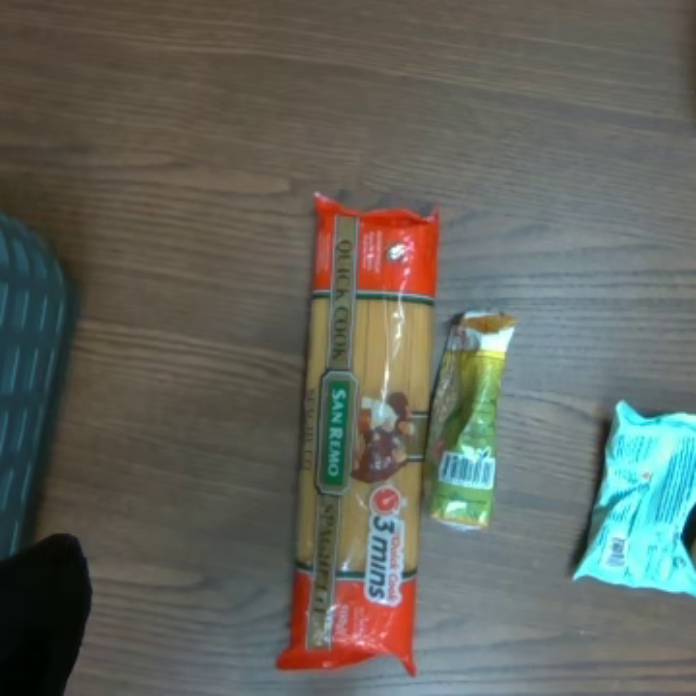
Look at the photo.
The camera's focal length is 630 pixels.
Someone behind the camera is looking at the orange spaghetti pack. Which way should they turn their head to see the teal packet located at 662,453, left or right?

right

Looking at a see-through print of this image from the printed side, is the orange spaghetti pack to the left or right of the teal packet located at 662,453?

left

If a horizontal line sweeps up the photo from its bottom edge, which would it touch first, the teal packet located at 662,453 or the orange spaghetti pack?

the teal packet

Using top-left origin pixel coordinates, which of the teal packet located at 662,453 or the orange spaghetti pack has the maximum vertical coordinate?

the teal packet

